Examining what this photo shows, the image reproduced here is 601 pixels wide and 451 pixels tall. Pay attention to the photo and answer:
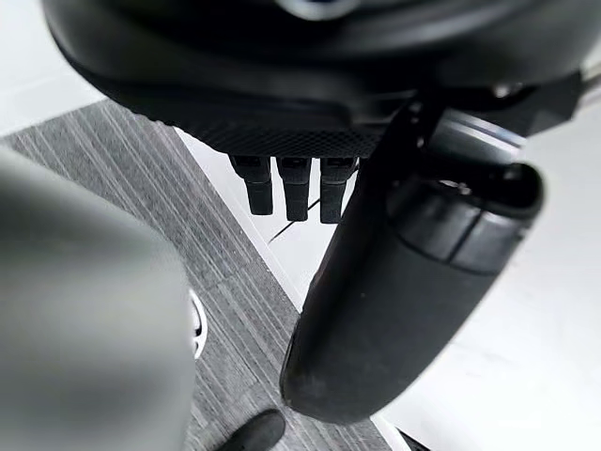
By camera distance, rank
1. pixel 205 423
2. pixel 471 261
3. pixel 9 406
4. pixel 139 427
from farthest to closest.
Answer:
1. pixel 205 423
2. pixel 139 427
3. pixel 9 406
4. pixel 471 261

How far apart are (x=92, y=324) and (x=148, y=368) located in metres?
0.05

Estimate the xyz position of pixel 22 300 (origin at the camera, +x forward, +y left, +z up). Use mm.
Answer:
(95, 100, -21)

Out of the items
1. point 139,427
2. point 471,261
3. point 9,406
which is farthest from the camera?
point 139,427

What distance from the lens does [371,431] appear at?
64.9cm

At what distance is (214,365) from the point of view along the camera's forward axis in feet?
1.85

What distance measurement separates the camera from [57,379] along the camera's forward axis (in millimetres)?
88

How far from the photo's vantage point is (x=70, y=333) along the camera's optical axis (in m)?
0.10

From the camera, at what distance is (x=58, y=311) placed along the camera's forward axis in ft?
0.34

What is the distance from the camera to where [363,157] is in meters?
0.09

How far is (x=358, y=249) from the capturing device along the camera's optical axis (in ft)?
0.16

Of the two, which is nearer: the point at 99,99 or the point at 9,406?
the point at 9,406

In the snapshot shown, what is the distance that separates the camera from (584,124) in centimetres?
10.5

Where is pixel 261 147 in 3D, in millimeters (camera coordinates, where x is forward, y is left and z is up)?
(78, 15, 26)

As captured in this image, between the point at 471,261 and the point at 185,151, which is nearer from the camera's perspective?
the point at 471,261

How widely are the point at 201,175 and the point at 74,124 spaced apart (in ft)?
0.81

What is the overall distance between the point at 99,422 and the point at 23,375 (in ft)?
0.10

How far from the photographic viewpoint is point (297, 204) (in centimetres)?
15.8

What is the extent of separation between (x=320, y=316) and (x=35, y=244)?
0.456ft

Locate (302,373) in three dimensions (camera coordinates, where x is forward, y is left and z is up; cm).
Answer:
(6.6, 0.3, -3.1)

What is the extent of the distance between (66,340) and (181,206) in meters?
0.55
